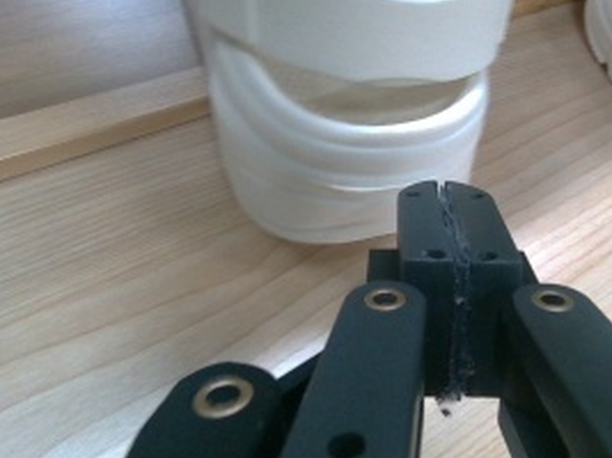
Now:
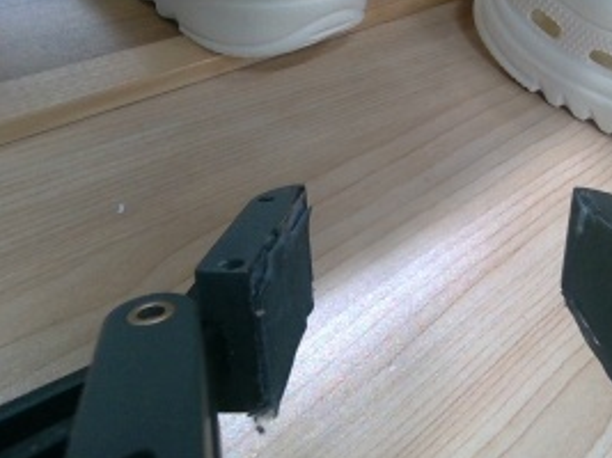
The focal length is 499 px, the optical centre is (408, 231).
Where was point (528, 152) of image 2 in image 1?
out of view
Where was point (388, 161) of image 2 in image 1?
[485, 161]
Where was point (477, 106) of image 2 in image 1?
[571, 112]
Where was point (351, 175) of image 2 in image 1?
hidden
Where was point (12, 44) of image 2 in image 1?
[156, 47]
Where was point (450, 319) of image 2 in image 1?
hidden
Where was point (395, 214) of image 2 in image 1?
hidden
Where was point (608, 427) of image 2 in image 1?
out of view
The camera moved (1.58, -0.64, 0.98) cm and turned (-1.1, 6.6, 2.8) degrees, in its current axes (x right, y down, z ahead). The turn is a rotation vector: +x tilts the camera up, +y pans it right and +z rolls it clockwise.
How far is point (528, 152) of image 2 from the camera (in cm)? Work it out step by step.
Match in image 1: out of view, so can't triangulate
Depth: about 24.3 cm
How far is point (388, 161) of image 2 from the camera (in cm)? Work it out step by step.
Match in image 1: (485, 161)
Lens distortion: small
With the camera's turn undone = (485, 161) rotated by (1.1, -6.6, -2.8) degrees = (423, 150)
Shift in x = 423 - 388 = 35 px
Pixels from centre = 423 - 408 = 15 px
Depth = (focal length * move right - pixels from centre * move ahead) / shift = (499 * 1.58 - 15 * 0.98) / 35 = (788.42 - 14.7) / 35 = 773.72 / 35 = 22.1 cm
